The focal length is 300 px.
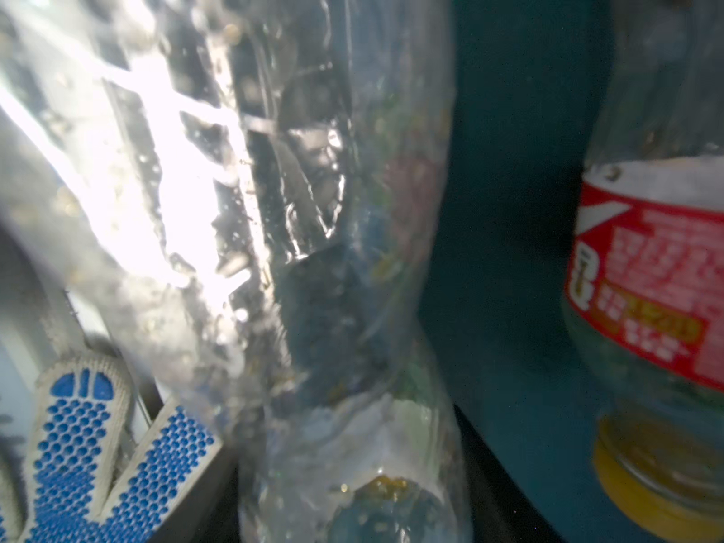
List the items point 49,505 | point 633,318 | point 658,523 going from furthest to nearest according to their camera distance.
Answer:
1. point 49,505
2. point 658,523
3. point 633,318

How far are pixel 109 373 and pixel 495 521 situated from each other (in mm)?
127

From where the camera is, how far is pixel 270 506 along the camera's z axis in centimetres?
6.7

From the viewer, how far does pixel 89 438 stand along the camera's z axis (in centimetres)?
11.5

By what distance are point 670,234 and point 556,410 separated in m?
0.095

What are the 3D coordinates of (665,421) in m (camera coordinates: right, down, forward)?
(0.072, 0.034, 0.081)

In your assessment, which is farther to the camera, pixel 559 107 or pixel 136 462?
pixel 136 462

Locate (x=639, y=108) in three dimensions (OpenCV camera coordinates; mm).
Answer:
(60, -33, 68)

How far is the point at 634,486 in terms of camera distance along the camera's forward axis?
0.318 feet

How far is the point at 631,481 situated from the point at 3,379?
0.214 metres

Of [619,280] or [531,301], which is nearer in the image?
[619,280]

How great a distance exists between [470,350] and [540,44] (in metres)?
0.093

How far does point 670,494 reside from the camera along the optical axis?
0.091 m

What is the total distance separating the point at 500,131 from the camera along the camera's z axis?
0.294 ft

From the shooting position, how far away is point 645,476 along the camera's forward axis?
0.094 m

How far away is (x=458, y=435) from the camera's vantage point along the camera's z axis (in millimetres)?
86

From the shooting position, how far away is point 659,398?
2.97 inches

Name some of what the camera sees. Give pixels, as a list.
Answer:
- large clear bottle [328, 282]
